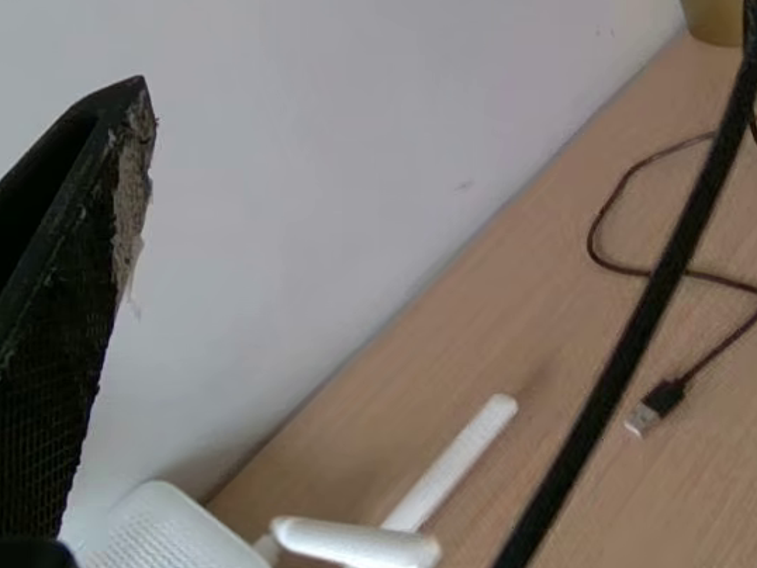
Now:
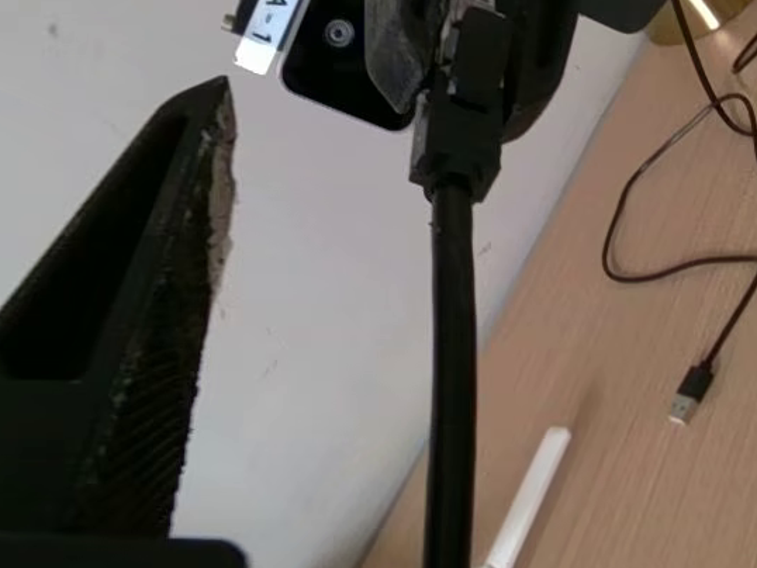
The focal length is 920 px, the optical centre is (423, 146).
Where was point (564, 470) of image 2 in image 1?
[500, 441]
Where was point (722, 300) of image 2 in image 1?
[711, 321]
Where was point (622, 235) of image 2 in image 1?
[614, 219]
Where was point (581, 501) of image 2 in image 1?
[507, 477]
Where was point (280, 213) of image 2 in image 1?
[282, 79]
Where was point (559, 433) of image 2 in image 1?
[505, 403]
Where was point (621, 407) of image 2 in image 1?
[573, 394]
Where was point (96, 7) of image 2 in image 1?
out of view
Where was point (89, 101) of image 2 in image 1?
out of view
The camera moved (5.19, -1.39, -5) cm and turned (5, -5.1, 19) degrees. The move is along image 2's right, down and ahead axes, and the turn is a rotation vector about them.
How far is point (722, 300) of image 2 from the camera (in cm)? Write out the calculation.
Same point in image 1: (711, 321)
Lens distortion: small
Corrected for the turn = (711, 321) rotated by (-5, 5.1, -19) degrees = (866, 288)
Shift in x = 866 - 722 = 144 px
Pixels from centre = 866 - 423 = 443 px
Depth = (focal length · move right - pixels from centre · move ahead) / shift = (920 · 5.19 - 443 · (-5)) / 144 = (4774.8 - (-2215)) / 144 = 6989.8 / 144 = 48.5 cm
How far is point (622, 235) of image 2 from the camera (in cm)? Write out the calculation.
Same point in image 1: (614, 219)
Lens distortion: small
Corrected for the turn = (614, 219) rotated by (-5, 5.1, -19) degrees = (729, 219)
Shift in x = 729 - 622 = 107 px
Pixels from centre = 729 - 423 = 306 px
Depth = (focal length · move right - pixels from centre · move ahead) / shift = (920 · 5.19 - 306 · (-5)) / 107 = (4774.8 - (-1530)) / 107 = 6304.8 / 107 = 58.9 cm
